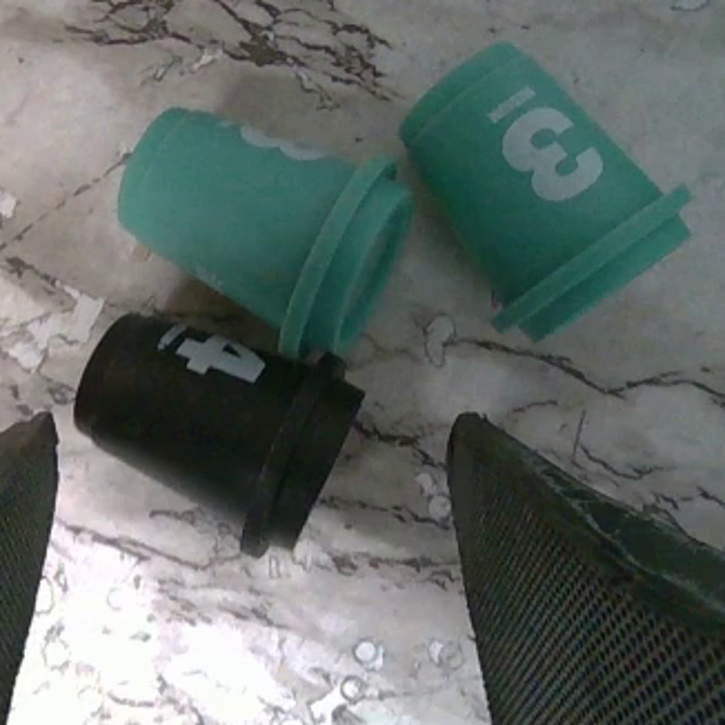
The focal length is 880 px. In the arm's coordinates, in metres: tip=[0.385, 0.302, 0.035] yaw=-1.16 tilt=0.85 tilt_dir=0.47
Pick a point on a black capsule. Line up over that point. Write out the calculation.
Black capsule: pixel (205, 419)
Spot straight below the gripper: (231, 444)
Error right in the image ≈ -0.003 m
Error up in the image ≈ 0.006 m
Image right, in the arm's axes = (cos(yaw), sin(yaw)) = (cos(-1.16), sin(-1.16)) = (0.399, -0.917)
Image up, in the arm's axes = (-sin(yaw), cos(yaw)) = (0.917, 0.399)
Move = error right · image right + error up · image up = -0.003 · (0.399, -0.917) + 0.006 · (0.917, 0.399) = (0.004, 0.005) m
Goal = tip + move = (0.385, 0.302) + (0.004, 0.005) = (0.389, 0.307) m
Length of the move = √(0.004² + 0.005²) = 0.006 m
Already lined up (within 0.02 m)? 0.006 < 0.02, so yes
